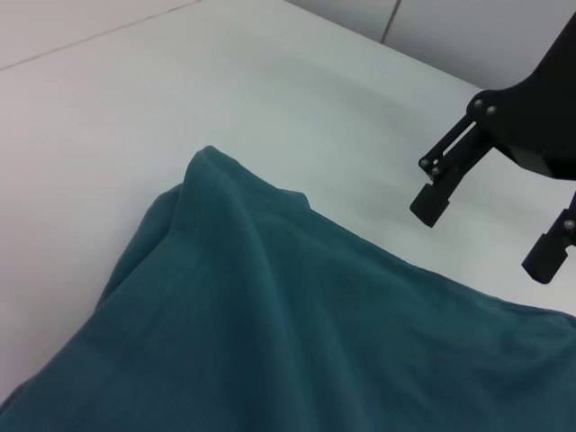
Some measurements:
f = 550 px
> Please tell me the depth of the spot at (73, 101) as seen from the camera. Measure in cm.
I'd estimate 42.7cm.
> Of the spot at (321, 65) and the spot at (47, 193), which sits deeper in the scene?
The farther one is the spot at (321, 65).
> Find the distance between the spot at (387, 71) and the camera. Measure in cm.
Somewhere near 64.8cm.
